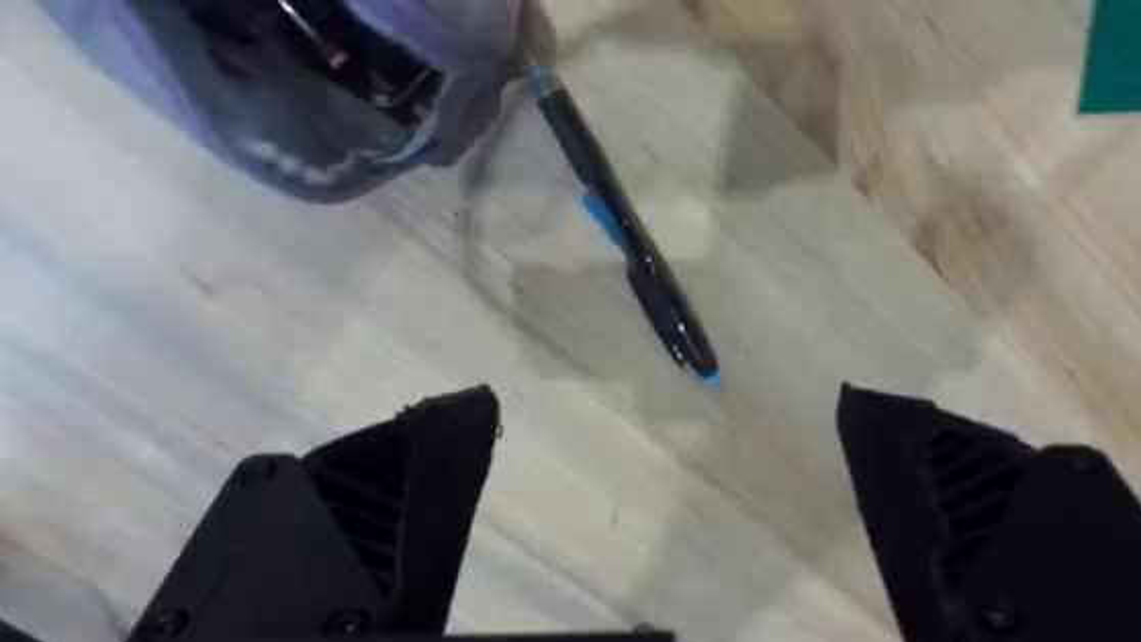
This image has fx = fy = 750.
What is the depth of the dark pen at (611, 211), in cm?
29.2
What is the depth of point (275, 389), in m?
0.330
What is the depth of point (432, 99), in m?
0.259
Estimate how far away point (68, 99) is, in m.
0.281
